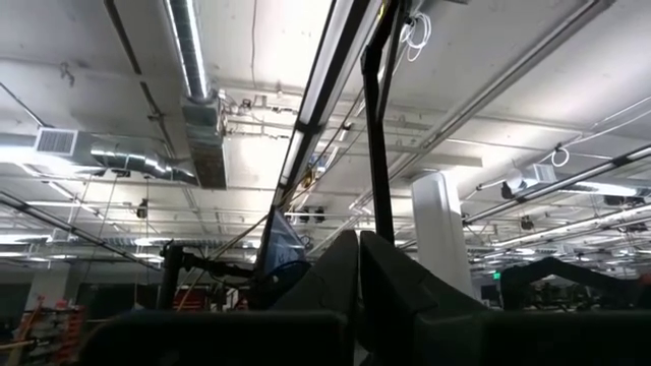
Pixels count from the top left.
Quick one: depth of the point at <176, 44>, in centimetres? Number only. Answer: 207.6
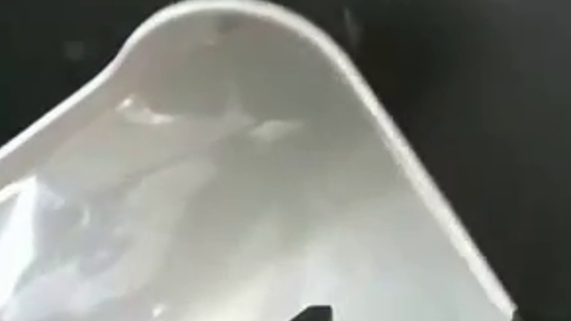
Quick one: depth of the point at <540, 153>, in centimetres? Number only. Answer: 17.4
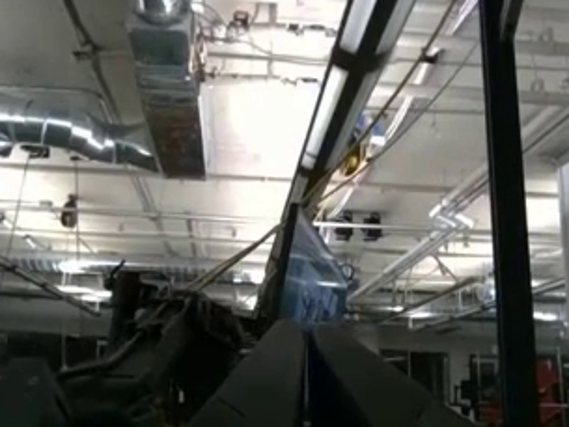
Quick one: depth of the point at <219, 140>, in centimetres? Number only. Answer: 409.4
